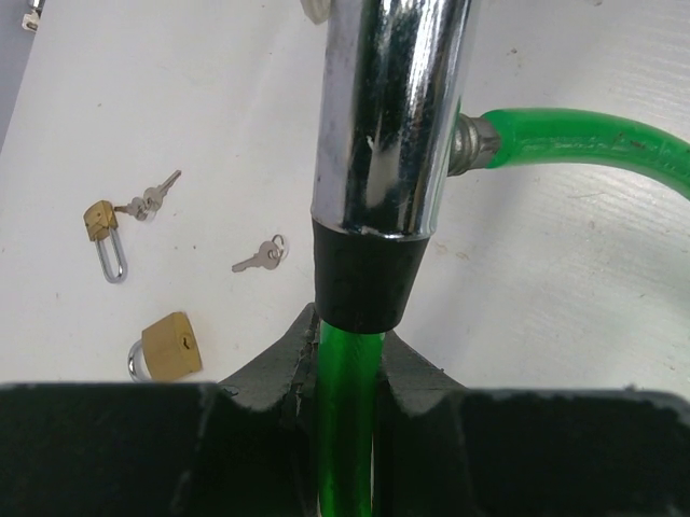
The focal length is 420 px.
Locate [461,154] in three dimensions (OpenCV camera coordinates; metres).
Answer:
(0.022, -0.020, 0.078)

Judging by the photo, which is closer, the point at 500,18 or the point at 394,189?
the point at 394,189

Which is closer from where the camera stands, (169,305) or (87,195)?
(169,305)

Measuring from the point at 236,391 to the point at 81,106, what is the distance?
0.445 metres

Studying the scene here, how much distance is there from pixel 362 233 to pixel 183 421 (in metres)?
0.041

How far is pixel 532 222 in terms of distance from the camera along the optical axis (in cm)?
22.1

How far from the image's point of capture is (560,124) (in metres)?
0.090

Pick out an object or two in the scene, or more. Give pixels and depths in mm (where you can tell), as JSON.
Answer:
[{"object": "chrome cylinder", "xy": [388, 119], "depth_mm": 61}, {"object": "green cable", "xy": [345, 431]}]

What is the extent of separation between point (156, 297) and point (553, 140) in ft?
1.081

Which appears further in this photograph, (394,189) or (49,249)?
(49,249)

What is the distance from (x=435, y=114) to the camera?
0.204ft

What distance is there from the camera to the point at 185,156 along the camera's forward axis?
0.338 metres

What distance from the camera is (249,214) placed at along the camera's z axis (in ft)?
1.003

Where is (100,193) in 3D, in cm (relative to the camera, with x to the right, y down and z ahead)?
(-22.5, -6.4, 38.5)

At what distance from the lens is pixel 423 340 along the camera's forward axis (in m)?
0.245

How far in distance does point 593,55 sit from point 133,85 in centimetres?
35.6

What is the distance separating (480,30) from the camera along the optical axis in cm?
23.7

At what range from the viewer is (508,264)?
0.742 feet
